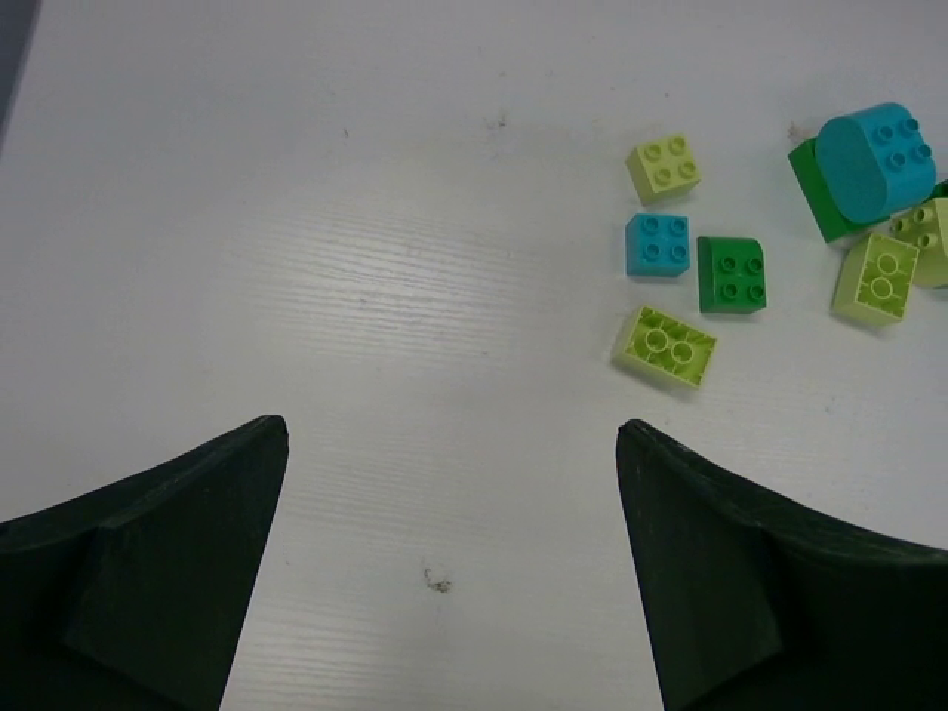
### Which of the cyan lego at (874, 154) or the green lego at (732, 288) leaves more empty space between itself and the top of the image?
the green lego

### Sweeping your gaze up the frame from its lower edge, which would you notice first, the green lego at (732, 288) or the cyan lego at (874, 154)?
the green lego

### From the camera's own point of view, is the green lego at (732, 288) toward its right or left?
right

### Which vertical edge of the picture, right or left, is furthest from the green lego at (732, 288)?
left

